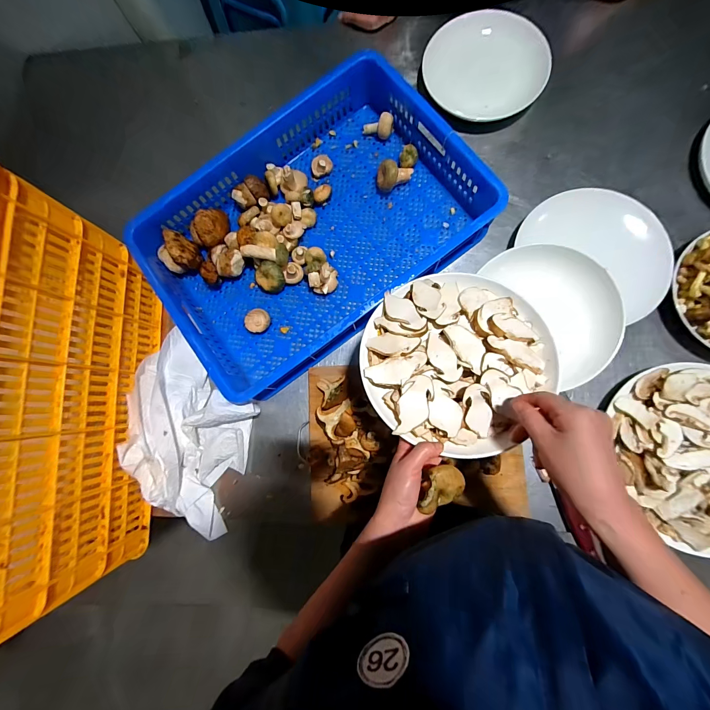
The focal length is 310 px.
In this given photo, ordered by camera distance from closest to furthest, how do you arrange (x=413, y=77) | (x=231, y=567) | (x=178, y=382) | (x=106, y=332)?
(x=106, y=332)
(x=178, y=382)
(x=413, y=77)
(x=231, y=567)

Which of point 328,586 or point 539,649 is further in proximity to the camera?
point 328,586

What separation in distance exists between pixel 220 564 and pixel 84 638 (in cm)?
55.0

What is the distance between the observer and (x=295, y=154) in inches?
26.07

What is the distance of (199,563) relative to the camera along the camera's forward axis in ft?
4.92

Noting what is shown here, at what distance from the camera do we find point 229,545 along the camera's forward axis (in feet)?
5.16

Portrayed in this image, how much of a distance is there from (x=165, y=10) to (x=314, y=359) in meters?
0.94

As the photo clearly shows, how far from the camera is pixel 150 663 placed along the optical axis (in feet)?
4.49

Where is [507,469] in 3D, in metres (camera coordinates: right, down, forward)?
(0.263, 0.198, 0.536)

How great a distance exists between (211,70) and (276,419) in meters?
0.83

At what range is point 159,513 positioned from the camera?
23.63 inches

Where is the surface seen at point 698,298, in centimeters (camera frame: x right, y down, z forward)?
(60.1, -9.8, 54.5)

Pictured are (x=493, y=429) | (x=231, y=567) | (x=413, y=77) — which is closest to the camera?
(x=493, y=429)

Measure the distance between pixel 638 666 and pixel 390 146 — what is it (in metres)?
0.78

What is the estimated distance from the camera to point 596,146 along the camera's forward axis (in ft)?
2.12

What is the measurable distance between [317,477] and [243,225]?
502 millimetres

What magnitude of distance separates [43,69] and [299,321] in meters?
0.88

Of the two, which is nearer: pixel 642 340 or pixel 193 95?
pixel 642 340

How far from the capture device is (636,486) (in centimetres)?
49.9

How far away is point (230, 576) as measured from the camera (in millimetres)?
1555

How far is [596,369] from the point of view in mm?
513

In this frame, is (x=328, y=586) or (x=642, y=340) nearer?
(x=328, y=586)

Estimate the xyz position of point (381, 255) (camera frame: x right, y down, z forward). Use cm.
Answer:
(5.4, -19.9, 62.6)
